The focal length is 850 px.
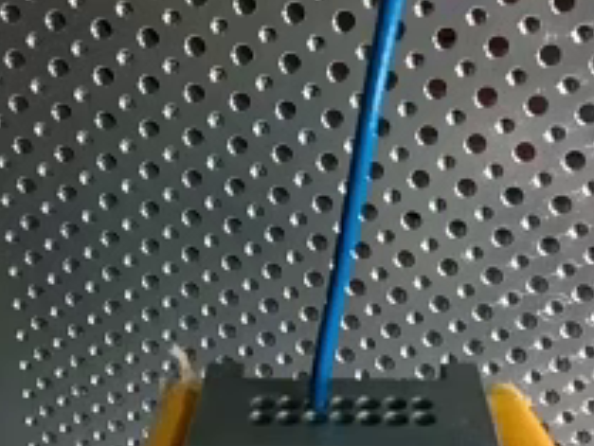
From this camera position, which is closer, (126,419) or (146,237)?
(146,237)

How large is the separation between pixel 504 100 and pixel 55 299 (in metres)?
0.244

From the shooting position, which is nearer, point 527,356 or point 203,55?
point 203,55

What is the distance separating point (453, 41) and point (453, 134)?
37mm

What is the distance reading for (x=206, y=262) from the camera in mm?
410

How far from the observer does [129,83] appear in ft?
1.231

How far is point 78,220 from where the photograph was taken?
0.414 m

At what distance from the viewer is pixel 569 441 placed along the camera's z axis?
41.3cm

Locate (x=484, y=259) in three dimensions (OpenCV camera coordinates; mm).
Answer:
(83, 16, 376)

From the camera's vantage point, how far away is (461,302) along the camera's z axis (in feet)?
1.275

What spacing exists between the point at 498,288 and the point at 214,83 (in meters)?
0.154

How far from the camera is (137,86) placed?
375mm

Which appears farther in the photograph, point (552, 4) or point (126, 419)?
point (126, 419)

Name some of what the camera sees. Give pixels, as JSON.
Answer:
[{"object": "blue cable", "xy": [362, 166]}, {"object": "dark grey connector", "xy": [342, 421]}]

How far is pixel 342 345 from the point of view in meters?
0.415

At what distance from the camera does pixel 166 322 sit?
17.00 inches

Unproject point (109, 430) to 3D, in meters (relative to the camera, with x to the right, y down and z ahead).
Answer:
(-0.105, 0.116, 0.477)

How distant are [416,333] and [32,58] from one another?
211mm
